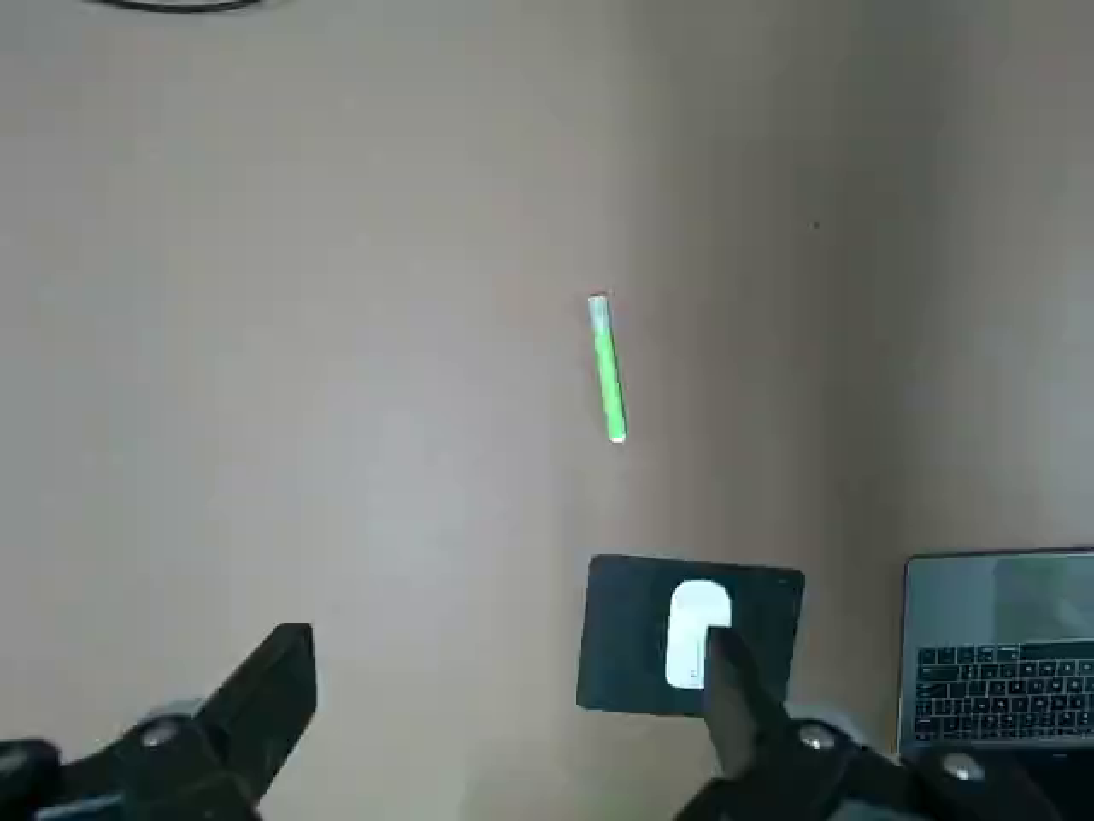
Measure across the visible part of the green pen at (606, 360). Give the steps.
Physical size ~ 13.4 cm
Endpoints: (596, 295), (619, 442)
Size in the image = sqrt((619 - 596)**2 + (442 - 295)**2) = 149 px
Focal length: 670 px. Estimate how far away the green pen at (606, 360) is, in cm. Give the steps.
Distance from the camera = focal length * physical size / size in the image = 670 * 13.4 / 149 = 60.3 cm
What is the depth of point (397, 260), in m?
0.59
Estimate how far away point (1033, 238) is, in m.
0.58
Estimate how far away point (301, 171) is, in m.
0.58
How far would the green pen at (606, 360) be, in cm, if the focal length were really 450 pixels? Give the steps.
Distance from the camera = focal length * physical size / size in the image = 450 * 13.4 / 149 = 40.5 cm
